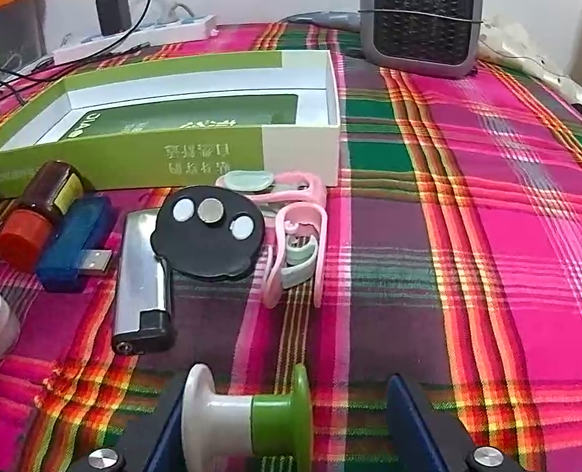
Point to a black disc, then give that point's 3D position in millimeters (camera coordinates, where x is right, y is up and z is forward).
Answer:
(208, 239), at (-33, -1, 158)

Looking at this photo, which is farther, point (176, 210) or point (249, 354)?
point (176, 210)

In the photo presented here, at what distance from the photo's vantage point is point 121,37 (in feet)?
1.599

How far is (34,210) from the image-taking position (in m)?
0.161

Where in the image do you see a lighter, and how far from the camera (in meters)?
(145, 285), 0.146 meters

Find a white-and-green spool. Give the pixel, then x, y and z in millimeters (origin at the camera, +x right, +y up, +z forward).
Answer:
(249, 431), at (-10, -48, 90)

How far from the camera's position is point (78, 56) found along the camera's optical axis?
0.501m

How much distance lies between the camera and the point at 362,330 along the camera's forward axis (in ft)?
0.457

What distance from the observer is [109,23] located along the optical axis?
1.628 feet

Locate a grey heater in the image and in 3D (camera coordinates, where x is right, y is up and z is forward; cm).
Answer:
(421, 12), at (11.9, 21.0, 31.5)

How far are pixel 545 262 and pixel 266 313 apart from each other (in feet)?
0.434

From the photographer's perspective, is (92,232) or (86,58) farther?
(86,58)

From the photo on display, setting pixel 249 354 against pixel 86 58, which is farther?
pixel 86 58

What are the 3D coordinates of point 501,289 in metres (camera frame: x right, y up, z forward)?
(0.089, -0.021, 0.151)

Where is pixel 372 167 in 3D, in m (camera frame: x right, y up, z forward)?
(0.046, 0.040, 0.222)

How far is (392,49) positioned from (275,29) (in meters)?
0.257

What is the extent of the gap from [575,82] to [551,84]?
0.234m

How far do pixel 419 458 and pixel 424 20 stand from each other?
1.194ft

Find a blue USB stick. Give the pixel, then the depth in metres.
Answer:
(77,246), 0.159 metres

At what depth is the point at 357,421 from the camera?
11.2 cm

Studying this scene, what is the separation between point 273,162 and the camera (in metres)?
0.197

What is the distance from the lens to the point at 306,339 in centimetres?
13.7

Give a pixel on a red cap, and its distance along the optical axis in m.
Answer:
[24, 239], 0.150 m
